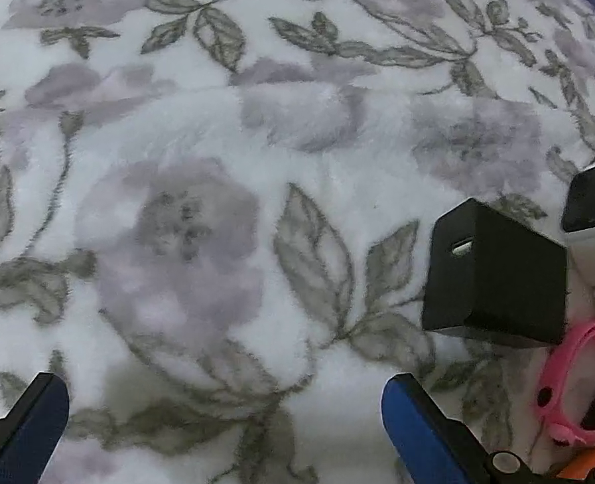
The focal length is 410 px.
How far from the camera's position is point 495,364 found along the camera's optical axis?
0.143 meters

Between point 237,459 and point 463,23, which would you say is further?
point 463,23

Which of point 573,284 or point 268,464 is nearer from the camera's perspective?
point 268,464

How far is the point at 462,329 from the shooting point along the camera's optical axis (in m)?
0.122

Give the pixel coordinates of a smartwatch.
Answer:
[590, 204]

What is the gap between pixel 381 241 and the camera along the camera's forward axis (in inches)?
5.77

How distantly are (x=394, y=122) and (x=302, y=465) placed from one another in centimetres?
12.6

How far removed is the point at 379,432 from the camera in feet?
0.421

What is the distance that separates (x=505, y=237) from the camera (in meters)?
0.125

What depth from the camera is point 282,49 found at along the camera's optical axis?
0.540 ft

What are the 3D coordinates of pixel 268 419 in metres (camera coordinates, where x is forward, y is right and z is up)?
(0.123, -0.008, -0.057)

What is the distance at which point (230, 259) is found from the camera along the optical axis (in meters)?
0.135

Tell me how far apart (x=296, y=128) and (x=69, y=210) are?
0.286ft

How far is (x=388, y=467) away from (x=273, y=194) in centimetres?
10.5

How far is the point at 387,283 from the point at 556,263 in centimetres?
6.7

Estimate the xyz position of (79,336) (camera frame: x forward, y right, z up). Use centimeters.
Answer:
(11.9, -7.2, -3.1)

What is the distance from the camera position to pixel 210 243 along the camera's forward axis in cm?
13.5

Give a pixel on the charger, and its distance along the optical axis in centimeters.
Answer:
[496, 277], 12.0 centimeters

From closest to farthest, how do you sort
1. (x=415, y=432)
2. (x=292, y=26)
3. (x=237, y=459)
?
(x=415, y=432), (x=237, y=459), (x=292, y=26)
